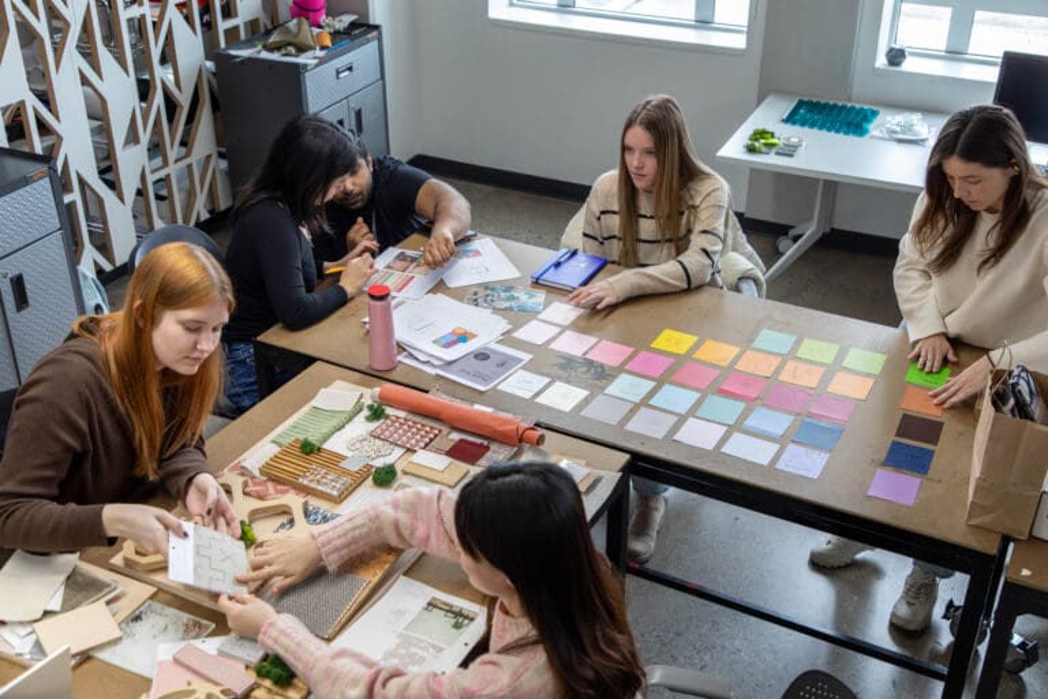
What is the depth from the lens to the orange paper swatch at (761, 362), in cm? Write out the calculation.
Edges: (739, 359), (776, 368)
Actual span parallel to the image plane ~ 9.3 cm
Span in the image = sqrt((776 - 739)**2 + (368 - 359)**2) = 38 px
Focal length ~ 1080 px
Distance = focal length * actual span / span in the image = 1080 * 9.3 / 38 = 264.3 cm
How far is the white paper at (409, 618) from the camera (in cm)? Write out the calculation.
Edges: (332, 644), (487, 609)
Actual span parallel to the image plane ~ 25.9 cm
Span in the image = sqrt((487 - 332)**2 + (644 - 609)**2) = 159 px
Distance = focal length * actual span / span in the image = 1080 * 25.9 / 159 = 175.9 cm
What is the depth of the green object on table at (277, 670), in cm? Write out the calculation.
Edges: (259, 661), (293, 680)
Actual span parallel to the image plane ~ 6.0 cm
Span in the image = sqrt((293 - 259)**2 + (680 - 661)**2) = 39 px
Distance = focal length * actual span / span in the image = 1080 * 6.0 / 39 = 166.2 cm
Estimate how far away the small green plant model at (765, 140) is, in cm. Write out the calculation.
Edges: (746, 141), (780, 141)
Actual span parallel to the image plane ~ 12.9 cm
Span in the image = 780 - 746 = 34 px
Distance = focal length * actual span / span in the image = 1080 * 12.9 / 34 = 409.8 cm
